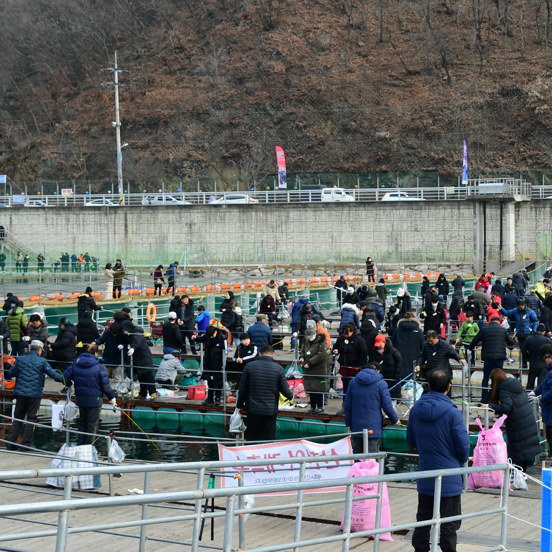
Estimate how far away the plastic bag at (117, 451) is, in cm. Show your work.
Endpoints: (114, 439), (114, 463)
True size ≈ 32.4 cm
Size in pixels = 463 − 439 = 24 px
Focal length ≈ 900 px
Distance = focal length × true size / size in pixels = 900 × 32.4 / 24 = 1215.0 cm
